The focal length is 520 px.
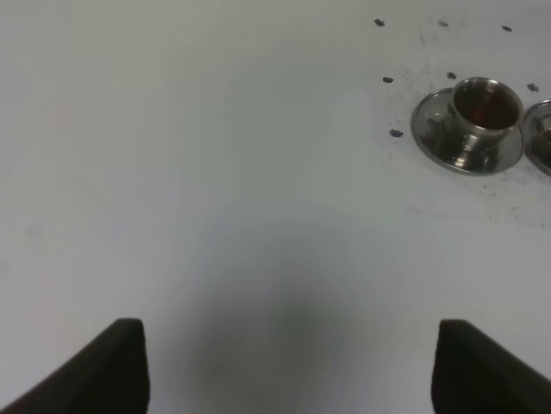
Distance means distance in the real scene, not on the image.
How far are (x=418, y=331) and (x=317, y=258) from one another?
3.23 inches

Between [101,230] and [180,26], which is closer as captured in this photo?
[101,230]

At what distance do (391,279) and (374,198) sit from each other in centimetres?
6.6

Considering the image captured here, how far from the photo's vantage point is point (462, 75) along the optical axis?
48.0 centimetres

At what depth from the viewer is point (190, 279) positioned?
35.3 centimetres

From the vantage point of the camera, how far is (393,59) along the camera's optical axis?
1.577ft

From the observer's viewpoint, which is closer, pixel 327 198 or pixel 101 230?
pixel 101 230

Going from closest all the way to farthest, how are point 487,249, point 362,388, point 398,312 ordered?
point 362,388, point 398,312, point 487,249

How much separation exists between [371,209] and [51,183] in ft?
0.776

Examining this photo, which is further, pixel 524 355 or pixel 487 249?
pixel 487 249

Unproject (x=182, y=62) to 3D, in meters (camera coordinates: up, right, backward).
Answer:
(0.123, -0.079, -0.458)

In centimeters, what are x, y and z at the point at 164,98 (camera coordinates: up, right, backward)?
(8.7, -9.1, -43.5)

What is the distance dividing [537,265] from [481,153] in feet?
0.312

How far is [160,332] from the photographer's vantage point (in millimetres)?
333

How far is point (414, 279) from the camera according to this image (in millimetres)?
364

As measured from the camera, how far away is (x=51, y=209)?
374 mm

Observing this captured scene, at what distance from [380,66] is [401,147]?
93mm

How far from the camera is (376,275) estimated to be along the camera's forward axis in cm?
36.4

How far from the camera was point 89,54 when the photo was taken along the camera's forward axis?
455 millimetres

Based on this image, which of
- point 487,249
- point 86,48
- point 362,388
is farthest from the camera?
point 86,48

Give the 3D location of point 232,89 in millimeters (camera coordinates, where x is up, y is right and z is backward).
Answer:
(98, -35, -446)

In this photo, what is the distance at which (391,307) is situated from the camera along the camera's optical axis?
35.2 centimetres

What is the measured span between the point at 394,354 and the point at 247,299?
0.330 feet
